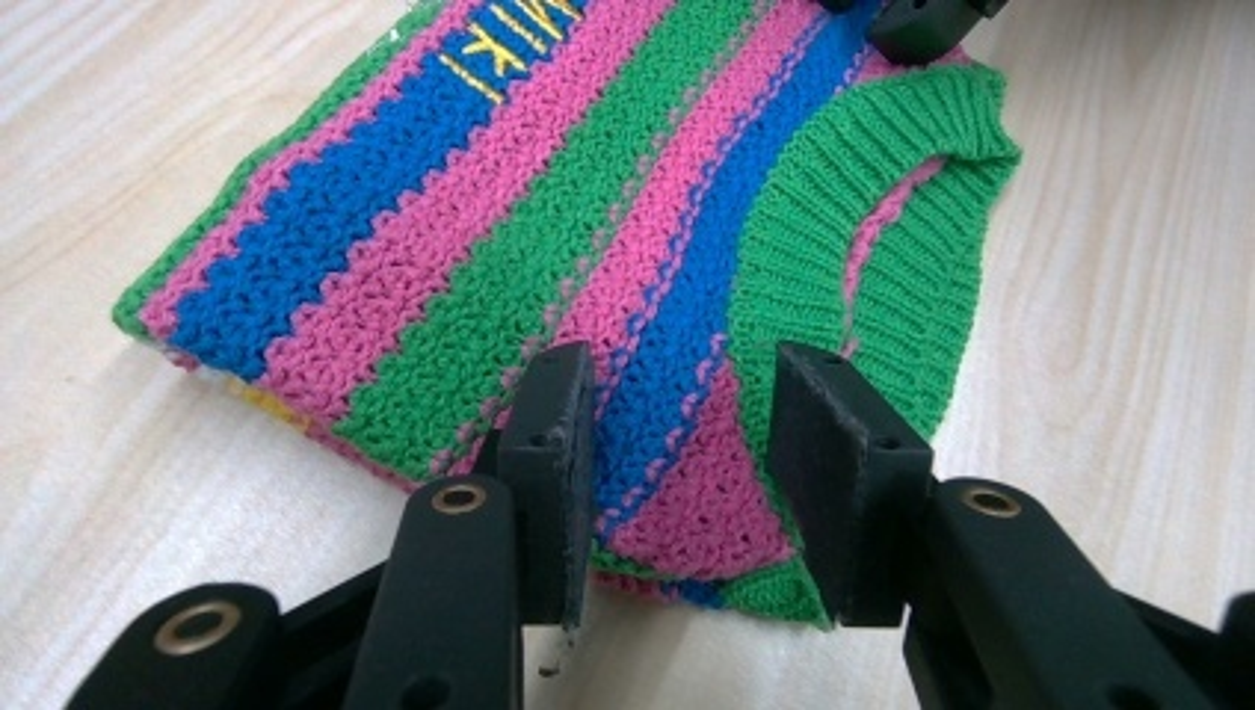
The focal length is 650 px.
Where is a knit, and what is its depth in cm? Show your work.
Position in the image: (655, 178)
Endpoints: (339, 80), (943, 413)
Apparent size = √((943 - 339)² + (413 - 80)²) = 690 px
Physical size ≈ 11.7 cm
Depth = focal length × physical size / apparent size = 650 × 11.7 / 690 = 11.0 cm
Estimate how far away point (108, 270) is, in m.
0.122
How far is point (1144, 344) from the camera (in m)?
0.144
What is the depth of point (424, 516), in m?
0.064
